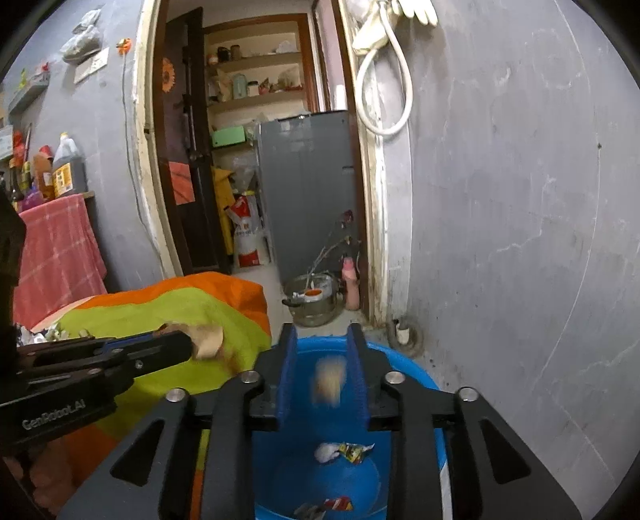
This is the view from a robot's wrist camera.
Depth reading at the white-and-yellow wrapper at (x=344, y=452)? Reply in plain English.
It's 37.0 cm away.
Depth reading at the point at (x=290, y=313)? Reply in plain English.
It's 111.6 cm away.
Depth reading at the point at (x=193, y=403)? Reply in plain English.
It's 6.5 cm away.
Depth reading at the point at (x=279, y=109)? Reply in plain English.
It's 168.3 cm away.
Depth reading at the point at (x=351, y=171)? Reply in plain English.
It's 106.0 cm away.
Depth reading at the point at (x=218, y=216)? Reply in plain English.
It's 147.8 cm away.
Estimate, in the real 3D scene, the distance from the point at (x=429, y=273) to the white-and-yellow wrapper at (x=344, y=452). Reply in plain English.
~57.6 cm
